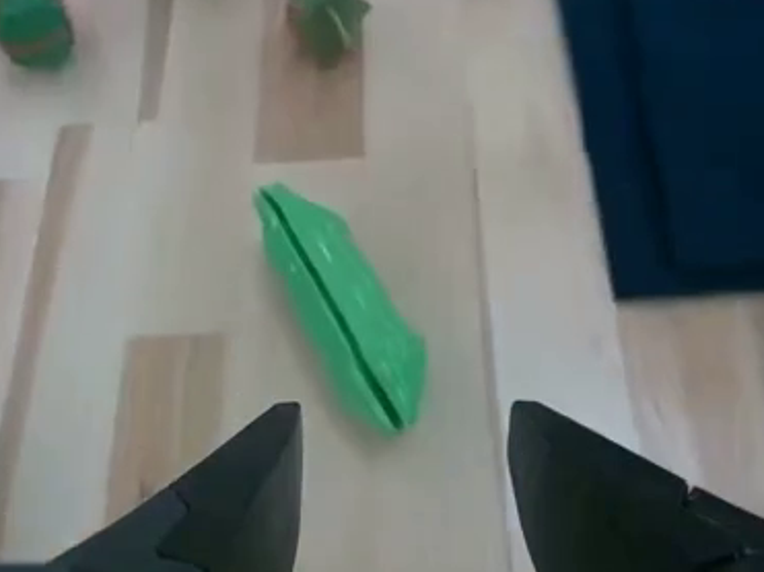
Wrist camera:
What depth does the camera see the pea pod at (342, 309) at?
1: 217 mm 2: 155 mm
1: 217 mm
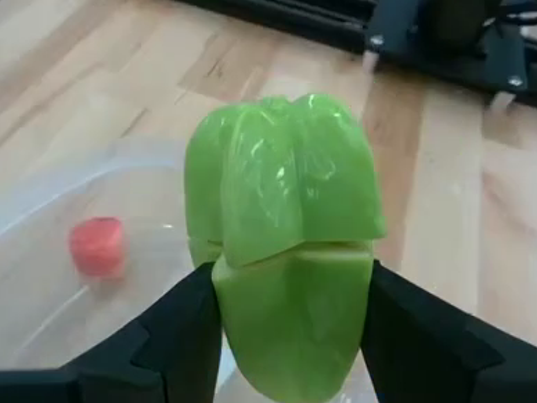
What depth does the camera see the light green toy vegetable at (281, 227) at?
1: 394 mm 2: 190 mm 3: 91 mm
3: 91 mm
